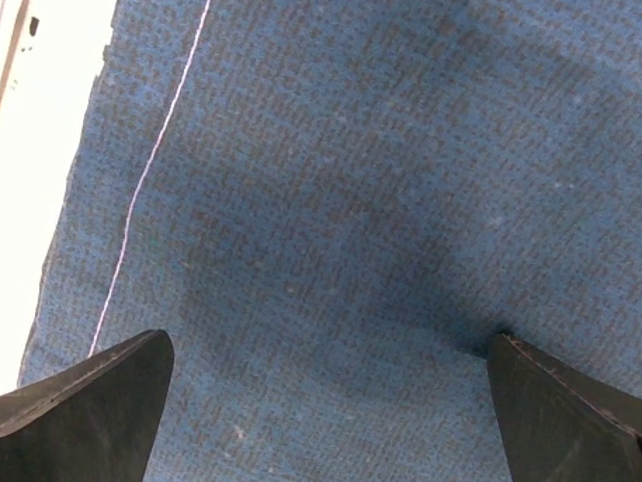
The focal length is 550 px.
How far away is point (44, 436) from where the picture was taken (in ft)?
0.290

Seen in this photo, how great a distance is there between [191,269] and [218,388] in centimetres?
3.8

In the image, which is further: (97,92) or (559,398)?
(97,92)

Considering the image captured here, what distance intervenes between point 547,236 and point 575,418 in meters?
0.054

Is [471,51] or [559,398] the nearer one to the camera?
[559,398]

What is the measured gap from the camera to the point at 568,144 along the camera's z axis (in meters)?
0.124

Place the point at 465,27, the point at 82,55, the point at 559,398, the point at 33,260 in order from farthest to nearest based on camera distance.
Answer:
the point at 33,260
the point at 82,55
the point at 465,27
the point at 559,398

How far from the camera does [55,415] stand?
0.092 m

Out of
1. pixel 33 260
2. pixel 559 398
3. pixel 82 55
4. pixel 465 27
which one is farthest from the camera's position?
pixel 33 260

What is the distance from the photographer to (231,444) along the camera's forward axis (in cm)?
16.7

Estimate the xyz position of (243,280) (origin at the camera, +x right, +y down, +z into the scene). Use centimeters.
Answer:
(-2.0, 1.1, 14.8)

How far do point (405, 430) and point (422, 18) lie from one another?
0.362ft

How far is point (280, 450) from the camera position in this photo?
16.3cm

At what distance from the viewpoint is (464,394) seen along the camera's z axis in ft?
0.493

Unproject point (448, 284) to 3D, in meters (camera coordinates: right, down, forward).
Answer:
(0.033, 0.011, 0.140)

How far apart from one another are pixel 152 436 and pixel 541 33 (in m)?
0.130

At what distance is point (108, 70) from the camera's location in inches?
5.70

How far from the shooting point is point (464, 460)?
15.6 cm

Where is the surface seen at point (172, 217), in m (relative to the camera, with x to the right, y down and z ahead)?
(-0.039, -0.006, 0.147)

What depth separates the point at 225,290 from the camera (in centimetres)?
15.0

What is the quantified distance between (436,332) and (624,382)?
50mm

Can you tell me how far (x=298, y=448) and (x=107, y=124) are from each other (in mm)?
106

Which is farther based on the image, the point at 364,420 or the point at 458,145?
the point at 364,420
